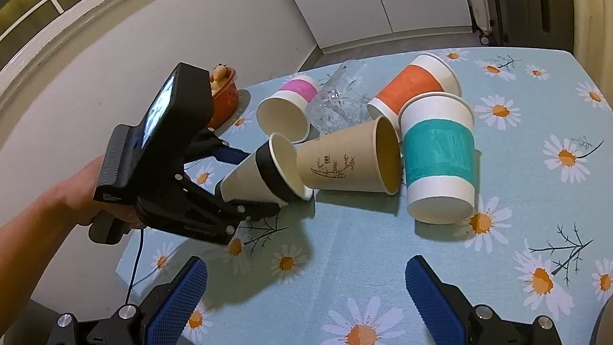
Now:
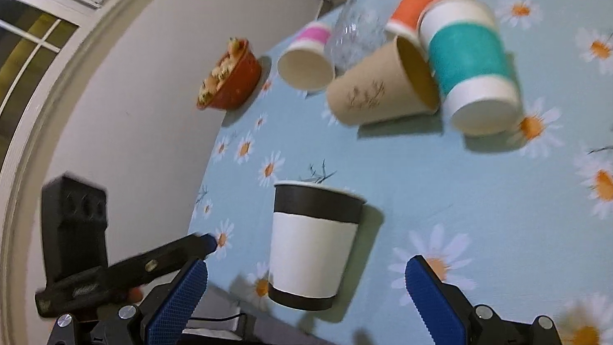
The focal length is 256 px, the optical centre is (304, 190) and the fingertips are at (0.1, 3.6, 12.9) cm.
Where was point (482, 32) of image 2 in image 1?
[458, 133]
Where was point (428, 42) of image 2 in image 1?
[406, 130]
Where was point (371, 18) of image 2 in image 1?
[359, 89]
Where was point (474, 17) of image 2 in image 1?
[455, 117]
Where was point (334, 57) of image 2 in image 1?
[313, 116]
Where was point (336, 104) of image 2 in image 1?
[304, 165]
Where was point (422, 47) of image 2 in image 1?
[399, 130]
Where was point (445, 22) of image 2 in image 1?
[427, 117]
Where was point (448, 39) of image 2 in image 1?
[425, 133]
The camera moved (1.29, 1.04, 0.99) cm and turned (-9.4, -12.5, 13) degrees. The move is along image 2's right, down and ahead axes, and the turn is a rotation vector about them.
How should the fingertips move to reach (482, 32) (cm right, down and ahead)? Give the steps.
Match in image 1: (458, 133)
Lens distortion: too large to triangulate
Depth by eye ~ 11.4 cm
Right of the camera ~ 12.0 cm
Down from the camera ~ -10.6 cm
From the fingertips = (right, down, depth) - fingertips = (12.0, -10.6, 11.4) - (0.1, 3.6, 12.9) = (11.9, -14.2, -1.5) cm
Would closing now pinch that exact spot? no
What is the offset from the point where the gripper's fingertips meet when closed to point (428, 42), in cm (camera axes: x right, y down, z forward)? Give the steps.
Match in image 1: (406, 130)
Lens distortion: too large to triangulate
Depth by eye ~ 15.2 cm
Right of the camera ~ 9.4 cm
Down from the camera ~ -11.1 cm
From the fingertips = (right, down, depth) - fingertips = (9.4, -11.1, 15.2) - (0.1, 3.6, 12.9) = (9.3, -14.7, 2.3) cm
Would closing now pinch that exact spot? no
